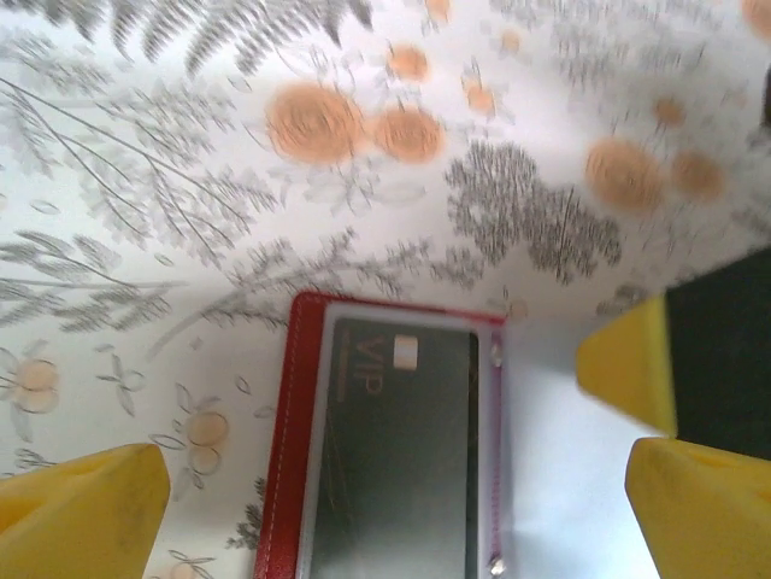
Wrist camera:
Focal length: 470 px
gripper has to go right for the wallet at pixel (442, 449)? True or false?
True

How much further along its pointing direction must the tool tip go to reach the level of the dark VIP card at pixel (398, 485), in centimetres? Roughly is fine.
5 centimetres ahead.

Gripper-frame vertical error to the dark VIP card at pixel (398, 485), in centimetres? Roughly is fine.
Go 6 centimetres down.

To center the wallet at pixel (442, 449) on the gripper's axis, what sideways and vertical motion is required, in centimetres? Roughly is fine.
You'd move 2 centimetres right and 5 centimetres down.

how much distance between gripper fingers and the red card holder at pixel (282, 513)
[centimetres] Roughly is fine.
The gap is 8 centimetres.

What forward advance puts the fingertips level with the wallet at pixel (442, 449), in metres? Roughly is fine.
0.06 metres or so.

